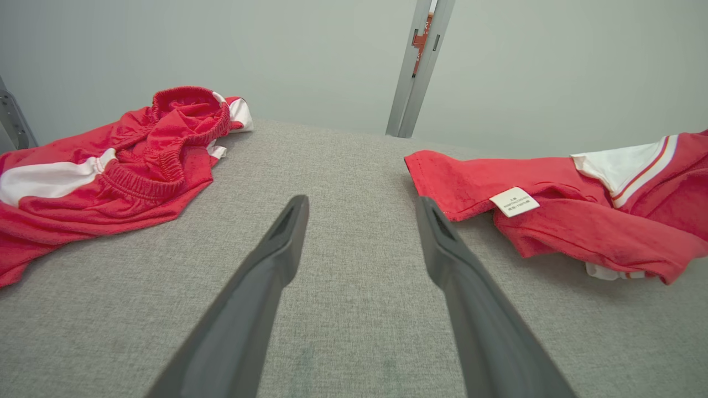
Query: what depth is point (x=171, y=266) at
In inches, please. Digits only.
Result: 7.2
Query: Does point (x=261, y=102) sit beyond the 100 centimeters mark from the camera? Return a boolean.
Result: False
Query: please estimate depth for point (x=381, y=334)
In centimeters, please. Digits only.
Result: 16.9
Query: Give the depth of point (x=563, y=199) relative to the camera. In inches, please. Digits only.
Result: 8.1
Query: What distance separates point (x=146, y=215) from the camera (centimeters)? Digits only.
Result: 20.2
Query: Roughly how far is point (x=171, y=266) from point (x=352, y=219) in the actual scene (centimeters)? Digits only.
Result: 14.0
